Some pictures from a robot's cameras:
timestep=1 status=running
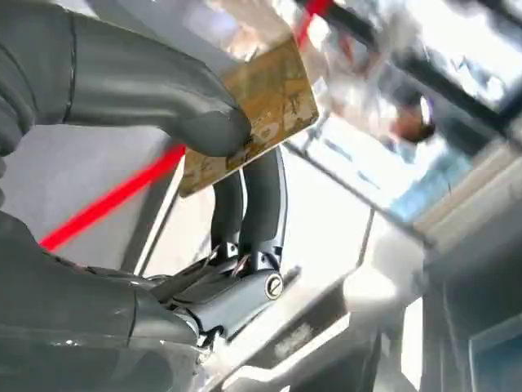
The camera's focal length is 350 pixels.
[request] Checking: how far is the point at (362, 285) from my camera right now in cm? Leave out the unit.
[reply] 344
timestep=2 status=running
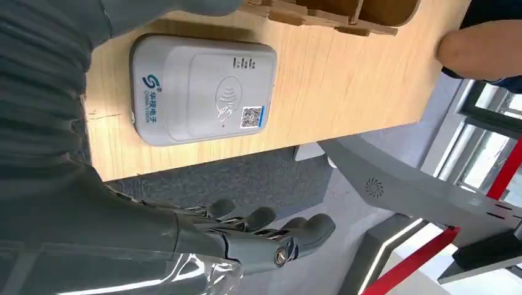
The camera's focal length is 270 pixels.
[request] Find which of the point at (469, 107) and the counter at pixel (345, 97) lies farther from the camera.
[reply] point at (469, 107)
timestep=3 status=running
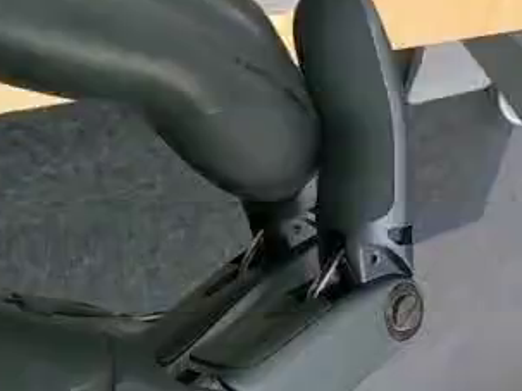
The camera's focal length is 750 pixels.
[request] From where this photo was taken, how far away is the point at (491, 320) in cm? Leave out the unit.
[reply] 254
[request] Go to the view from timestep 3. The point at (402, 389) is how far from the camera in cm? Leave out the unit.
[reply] 242
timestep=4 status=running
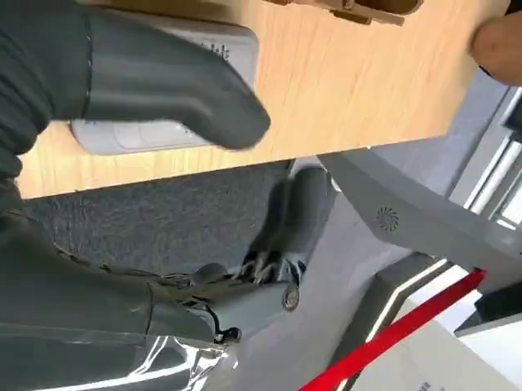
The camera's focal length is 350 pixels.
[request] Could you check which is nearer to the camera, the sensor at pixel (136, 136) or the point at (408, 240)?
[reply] sensor at pixel (136, 136)
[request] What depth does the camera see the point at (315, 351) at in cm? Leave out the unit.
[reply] 325
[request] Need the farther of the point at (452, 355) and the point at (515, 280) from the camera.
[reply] point at (452, 355)
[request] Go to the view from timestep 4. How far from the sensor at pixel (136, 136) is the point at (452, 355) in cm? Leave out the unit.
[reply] 335
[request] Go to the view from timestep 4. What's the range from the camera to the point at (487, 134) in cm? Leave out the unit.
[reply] 305
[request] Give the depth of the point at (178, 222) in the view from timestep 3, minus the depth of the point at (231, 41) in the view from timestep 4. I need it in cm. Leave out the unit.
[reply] 122
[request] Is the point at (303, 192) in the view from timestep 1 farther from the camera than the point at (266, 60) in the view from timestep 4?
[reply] yes
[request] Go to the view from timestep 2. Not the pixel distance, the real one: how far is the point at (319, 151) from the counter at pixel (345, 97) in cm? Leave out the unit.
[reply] 130
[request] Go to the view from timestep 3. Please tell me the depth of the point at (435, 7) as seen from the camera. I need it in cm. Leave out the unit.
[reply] 37
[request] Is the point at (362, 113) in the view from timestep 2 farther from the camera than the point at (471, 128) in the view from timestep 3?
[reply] no
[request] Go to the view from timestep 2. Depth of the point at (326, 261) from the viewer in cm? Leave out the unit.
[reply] 271
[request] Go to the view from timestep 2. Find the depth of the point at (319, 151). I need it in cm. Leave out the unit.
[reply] 167
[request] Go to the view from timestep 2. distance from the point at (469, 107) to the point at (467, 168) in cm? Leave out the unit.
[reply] 119
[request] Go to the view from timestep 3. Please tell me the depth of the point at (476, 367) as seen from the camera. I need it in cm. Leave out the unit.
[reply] 271
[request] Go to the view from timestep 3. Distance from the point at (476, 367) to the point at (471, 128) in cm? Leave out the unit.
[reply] 124
